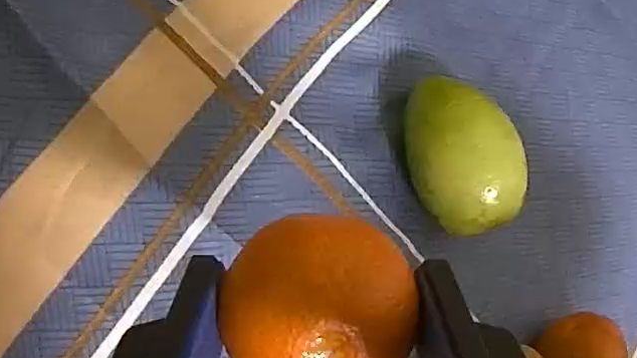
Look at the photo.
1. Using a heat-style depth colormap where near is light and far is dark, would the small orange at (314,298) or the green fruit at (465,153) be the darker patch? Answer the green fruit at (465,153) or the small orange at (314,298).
the green fruit
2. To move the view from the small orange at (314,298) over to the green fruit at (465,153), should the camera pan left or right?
right
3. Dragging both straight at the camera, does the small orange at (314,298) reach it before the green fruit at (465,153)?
yes
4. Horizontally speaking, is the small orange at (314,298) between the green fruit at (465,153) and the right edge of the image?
no
